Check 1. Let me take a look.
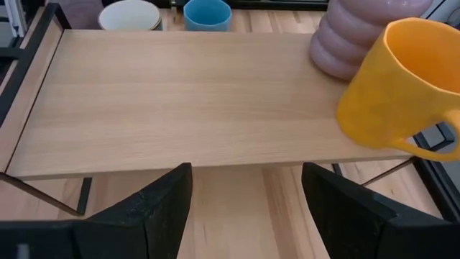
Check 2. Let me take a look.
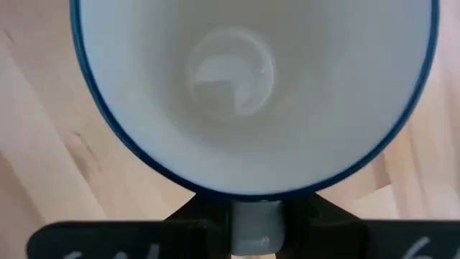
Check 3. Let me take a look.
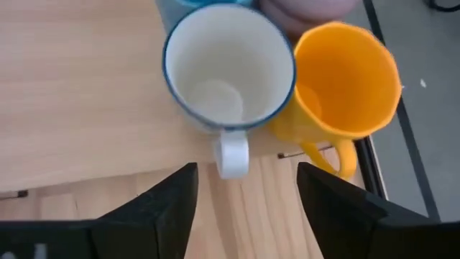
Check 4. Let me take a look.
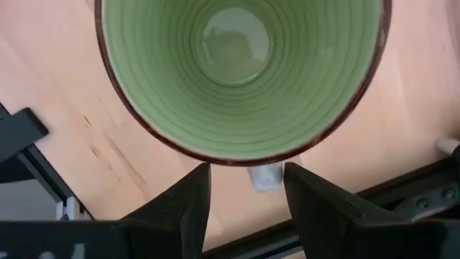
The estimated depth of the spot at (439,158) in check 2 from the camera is 20.8 cm.
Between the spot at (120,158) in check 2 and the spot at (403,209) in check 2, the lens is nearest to the spot at (120,158) in check 2.
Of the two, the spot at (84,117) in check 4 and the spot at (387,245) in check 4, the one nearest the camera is the spot at (387,245) in check 4.
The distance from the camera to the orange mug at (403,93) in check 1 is 17.9 cm.
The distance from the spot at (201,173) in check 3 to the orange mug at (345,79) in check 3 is 25.4 cm.
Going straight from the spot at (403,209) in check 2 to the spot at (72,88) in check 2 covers 29.6 cm.
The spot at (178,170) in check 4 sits 19.7 cm from the camera.
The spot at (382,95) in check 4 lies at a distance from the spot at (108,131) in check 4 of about 21.3 cm.
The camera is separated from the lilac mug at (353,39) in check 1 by 24.3 cm.
